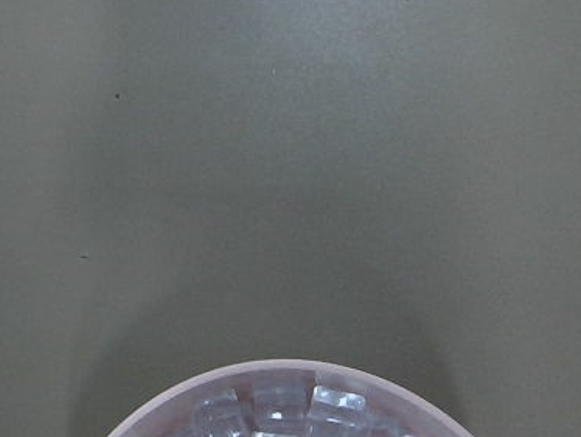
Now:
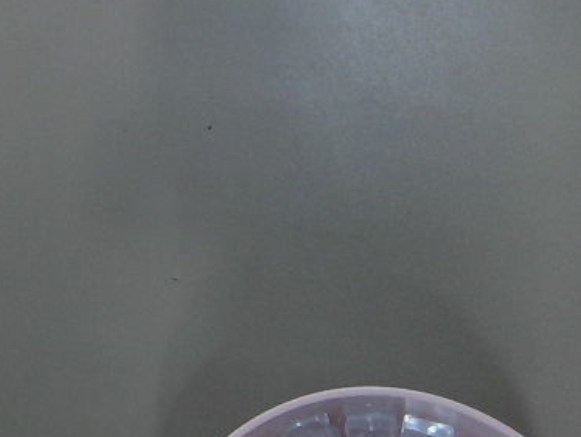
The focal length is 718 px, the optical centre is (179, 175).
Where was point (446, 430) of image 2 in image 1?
[357, 400]
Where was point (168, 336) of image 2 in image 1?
[79, 317]
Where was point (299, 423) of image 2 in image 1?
[207, 401]
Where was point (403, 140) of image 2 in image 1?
[317, 102]
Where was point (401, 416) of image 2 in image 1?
[311, 388]
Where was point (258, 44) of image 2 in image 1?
[166, 6]
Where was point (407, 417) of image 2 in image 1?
[318, 389]
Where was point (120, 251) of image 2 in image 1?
[26, 230]
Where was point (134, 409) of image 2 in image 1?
[45, 396]
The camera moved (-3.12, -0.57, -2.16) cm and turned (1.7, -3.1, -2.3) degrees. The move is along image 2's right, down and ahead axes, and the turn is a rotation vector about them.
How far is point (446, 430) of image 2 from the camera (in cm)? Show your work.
In image 1: (357, 400)
Lens distortion: small
Corrected for the turn = (357, 400) rotated by (-1.7, 3.1, 2.3) degrees = (391, 435)
Parallax in x = 391 - 446 = -55 px
Pixels from centre = 391 - 179 = 212 px
Depth = (focal length · move right - pixels from centre · move ahead) / parallax = (718 · (-3.12) - 212 · (-2.16)) / (-55) = (-2240.16 - (-457.92)) / (-55) = -1782.24 / (-55) = 32.4 cm
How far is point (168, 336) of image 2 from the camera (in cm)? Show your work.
In image 1: (79, 317)
Lens distortion: small
Corrected for the turn = (79, 317) rotated by (-1.7, 3.1, 2.3) degrees = (112, 335)
Parallax in x = 112 - 168 = -56 px
Pixels from centre = 112 - 179 = -67 px
Depth = (focal length · move right - pixels from centre · move ahead) / parallax = (718 · (-3.12) - (-67) · (-2.16)) / (-56) = (-2240.16 - 144.72) / (-56) = -2384.88 / (-56) = 42.6 cm
